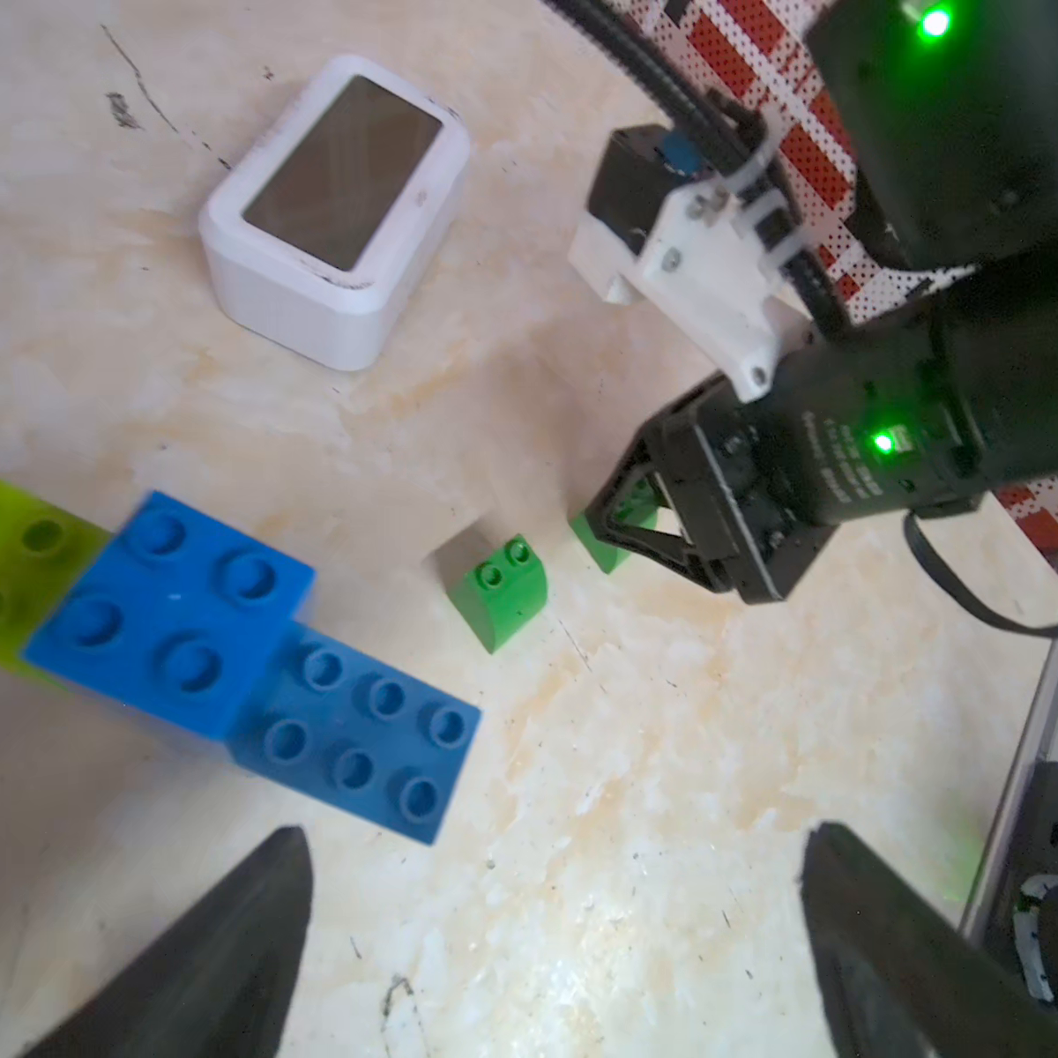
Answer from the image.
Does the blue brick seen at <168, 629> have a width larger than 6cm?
no

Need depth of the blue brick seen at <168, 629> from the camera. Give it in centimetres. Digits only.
9.8

